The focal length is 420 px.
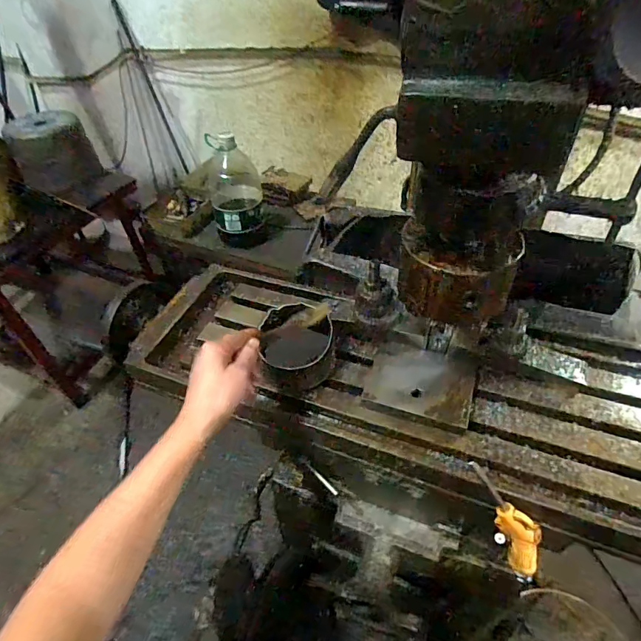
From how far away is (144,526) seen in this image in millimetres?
355

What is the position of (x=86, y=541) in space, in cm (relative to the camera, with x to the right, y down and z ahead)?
(-18.3, 17.2, 32.8)

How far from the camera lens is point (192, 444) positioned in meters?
0.388

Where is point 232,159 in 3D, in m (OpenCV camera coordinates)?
(-0.282, -0.518, 1.357)

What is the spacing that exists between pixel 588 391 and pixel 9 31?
8.771ft

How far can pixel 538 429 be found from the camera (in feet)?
1.648

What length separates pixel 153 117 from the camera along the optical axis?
201.6 centimetres

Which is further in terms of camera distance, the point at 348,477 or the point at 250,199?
the point at 250,199

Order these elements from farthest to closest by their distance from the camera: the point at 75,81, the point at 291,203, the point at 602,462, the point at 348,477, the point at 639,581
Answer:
1. the point at 75,81
2. the point at 291,203
3. the point at 639,581
4. the point at 348,477
5. the point at 602,462

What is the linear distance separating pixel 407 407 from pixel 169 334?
0.379m

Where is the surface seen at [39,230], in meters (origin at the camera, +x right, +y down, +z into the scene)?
(-0.906, -0.289, 1.358)

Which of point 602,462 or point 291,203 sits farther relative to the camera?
point 291,203

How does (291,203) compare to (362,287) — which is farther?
(291,203)

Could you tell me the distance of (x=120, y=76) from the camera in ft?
6.219

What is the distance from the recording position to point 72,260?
1605 mm

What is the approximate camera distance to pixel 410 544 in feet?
1.907

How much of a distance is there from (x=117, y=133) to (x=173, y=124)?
0.258 meters

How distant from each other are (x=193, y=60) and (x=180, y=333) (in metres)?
1.768

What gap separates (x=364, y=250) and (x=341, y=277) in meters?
0.089

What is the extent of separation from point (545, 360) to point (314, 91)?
149.8cm

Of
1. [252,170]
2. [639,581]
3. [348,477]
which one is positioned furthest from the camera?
[252,170]

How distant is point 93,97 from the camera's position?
1.931 metres

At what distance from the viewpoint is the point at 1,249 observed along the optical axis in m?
1.185
